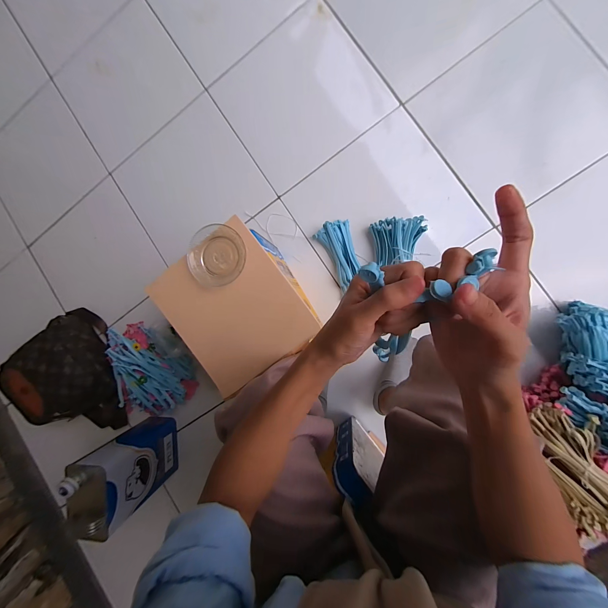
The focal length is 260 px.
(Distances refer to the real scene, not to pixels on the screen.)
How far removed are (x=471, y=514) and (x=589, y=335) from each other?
486 millimetres

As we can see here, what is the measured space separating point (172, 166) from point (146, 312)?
1.457 ft

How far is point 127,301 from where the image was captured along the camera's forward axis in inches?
31.77

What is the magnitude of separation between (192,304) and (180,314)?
3.3cm

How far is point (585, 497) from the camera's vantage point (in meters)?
0.449

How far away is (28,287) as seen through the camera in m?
1.043

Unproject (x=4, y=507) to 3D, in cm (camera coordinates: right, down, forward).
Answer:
(-84.5, 57.3, 72.9)

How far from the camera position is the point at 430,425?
323 millimetres

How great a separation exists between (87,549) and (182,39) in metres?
1.523

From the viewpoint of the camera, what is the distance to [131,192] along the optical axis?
0.780 metres

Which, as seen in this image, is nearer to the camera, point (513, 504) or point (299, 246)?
point (513, 504)

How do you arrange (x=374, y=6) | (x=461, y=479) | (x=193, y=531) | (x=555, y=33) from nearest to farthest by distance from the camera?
1. (x=193, y=531)
2. (x=461, y=479)
3. (x=555, y=33)
4. (x=374, y=6)

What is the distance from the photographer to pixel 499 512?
9.34 inches

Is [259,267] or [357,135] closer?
[259,267]

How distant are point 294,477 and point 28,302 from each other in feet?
4.448

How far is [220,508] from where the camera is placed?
0.234 meters

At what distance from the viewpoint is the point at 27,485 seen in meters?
0.775

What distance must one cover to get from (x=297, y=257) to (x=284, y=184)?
218mm

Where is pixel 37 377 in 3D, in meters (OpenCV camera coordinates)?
(-0.675, 0.185, 0.655)

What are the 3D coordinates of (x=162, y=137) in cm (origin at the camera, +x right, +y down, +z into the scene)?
(-40.6, -47.9, 74.5)

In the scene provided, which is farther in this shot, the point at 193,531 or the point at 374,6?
the point at 374,6

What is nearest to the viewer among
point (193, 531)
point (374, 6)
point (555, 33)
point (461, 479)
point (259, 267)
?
point (193, 531)

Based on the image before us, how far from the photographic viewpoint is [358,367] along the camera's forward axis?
0.694 metres
